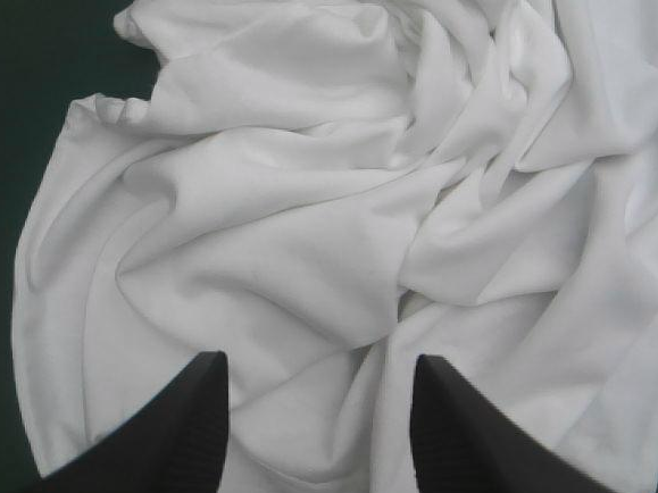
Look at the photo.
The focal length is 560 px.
Measured from the camera, the T-shirt at (326, 217) is 23.0 cm away.
The gripper is lined up with the T-shirt at (326, 217) once it moves 0.4 cm right and 0.3 cm up.
